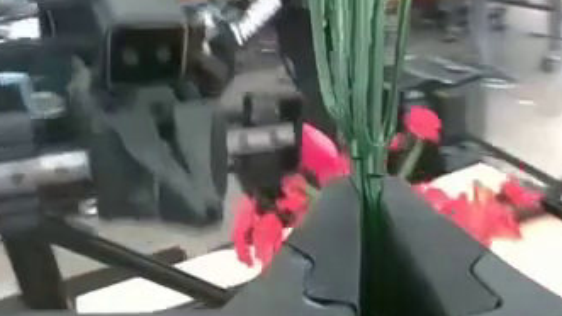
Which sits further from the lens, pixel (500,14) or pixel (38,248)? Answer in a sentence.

Between pixel (38,248) and pixel (500,14), the more distant from the lens is pixel (500,14).

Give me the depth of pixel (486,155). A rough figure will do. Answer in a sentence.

The scene depth at pixel (486,155) is 2.75 m.

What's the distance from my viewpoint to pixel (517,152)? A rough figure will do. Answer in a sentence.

The distance between the lens and pixel (517,152) is 2.72 m.

